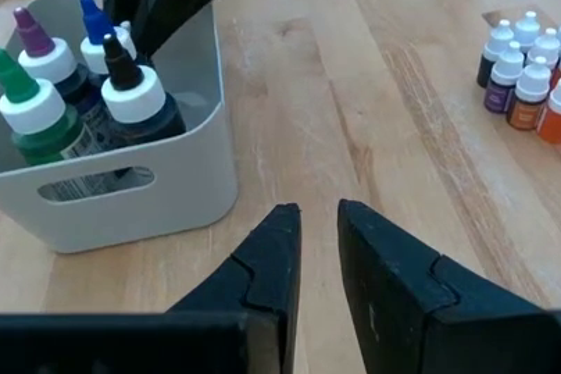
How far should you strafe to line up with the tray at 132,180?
0.083 m to the left

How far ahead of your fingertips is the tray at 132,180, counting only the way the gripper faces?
0.113 m

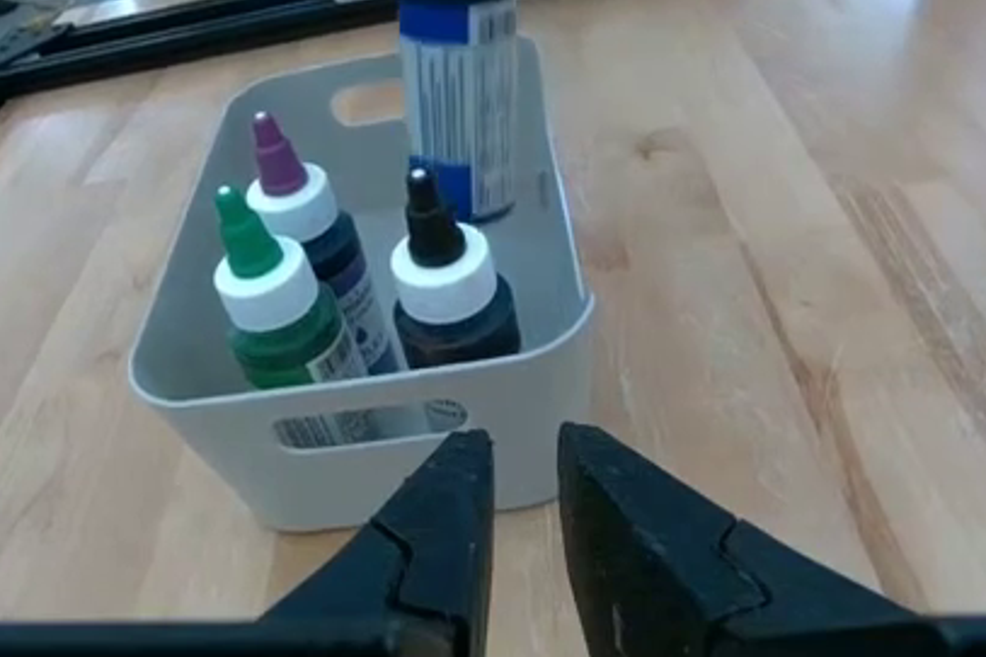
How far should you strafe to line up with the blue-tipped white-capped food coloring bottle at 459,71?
0.007 m to the left

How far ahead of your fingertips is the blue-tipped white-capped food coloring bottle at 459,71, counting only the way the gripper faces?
0.135 m

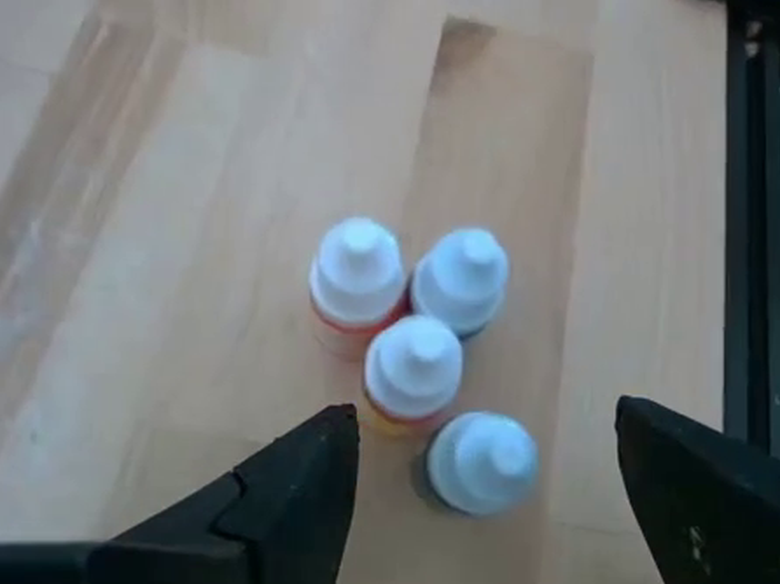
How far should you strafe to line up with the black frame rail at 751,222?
0.082 m to the right

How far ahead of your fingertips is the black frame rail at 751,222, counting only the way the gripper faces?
0.067 m

